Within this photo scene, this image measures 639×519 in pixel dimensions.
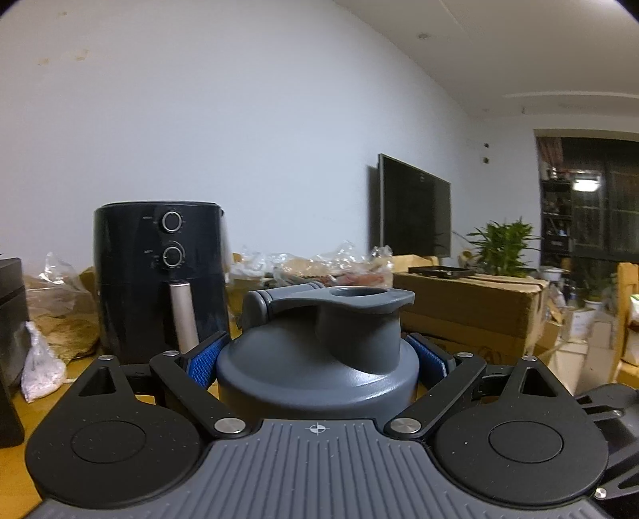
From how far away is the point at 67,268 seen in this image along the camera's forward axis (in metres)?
0.522

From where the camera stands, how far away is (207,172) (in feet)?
3.048

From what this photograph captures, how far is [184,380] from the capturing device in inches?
3.13

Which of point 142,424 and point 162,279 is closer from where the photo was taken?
point 142,424

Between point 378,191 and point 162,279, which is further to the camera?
point 378,191

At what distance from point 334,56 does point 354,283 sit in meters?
1.348

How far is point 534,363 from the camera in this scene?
0.266 ft

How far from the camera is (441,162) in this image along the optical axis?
2.168m

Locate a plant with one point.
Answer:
(503, 247)

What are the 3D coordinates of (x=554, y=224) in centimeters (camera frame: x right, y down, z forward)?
(257.9, -49.1, 243.0)

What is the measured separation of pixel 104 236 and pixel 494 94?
10.566ft

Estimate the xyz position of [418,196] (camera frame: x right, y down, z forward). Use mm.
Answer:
(635, -457, 1745)

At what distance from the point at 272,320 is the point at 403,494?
0.085 metres

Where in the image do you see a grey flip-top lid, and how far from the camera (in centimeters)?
(320, 359), 9.6 centimeters

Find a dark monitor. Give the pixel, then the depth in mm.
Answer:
(415, 211), 1726 mm

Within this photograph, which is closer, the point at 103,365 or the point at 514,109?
the point at 103,365

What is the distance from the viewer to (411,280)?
0.452 metres

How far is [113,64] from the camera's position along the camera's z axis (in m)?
0.610

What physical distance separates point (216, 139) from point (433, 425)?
1.070 metres

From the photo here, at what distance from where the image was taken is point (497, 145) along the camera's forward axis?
2.663m
